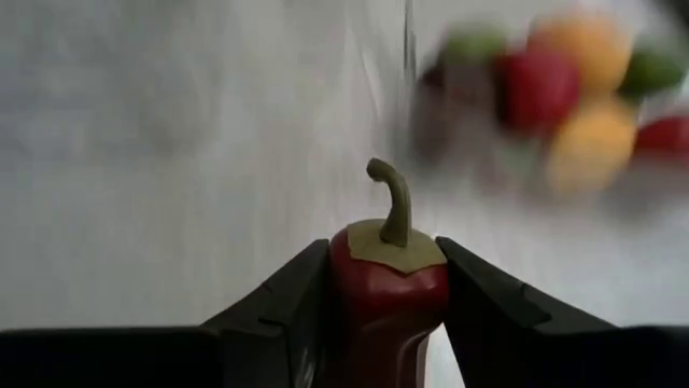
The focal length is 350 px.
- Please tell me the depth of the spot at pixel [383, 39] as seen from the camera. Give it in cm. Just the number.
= 31.0
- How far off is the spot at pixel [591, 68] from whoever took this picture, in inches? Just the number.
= 9.5
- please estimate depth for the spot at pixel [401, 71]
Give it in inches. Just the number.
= 11.7
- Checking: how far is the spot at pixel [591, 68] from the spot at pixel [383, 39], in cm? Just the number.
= 16.2
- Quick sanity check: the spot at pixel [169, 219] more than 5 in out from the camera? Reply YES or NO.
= YES
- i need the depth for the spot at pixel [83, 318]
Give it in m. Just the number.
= 0.213
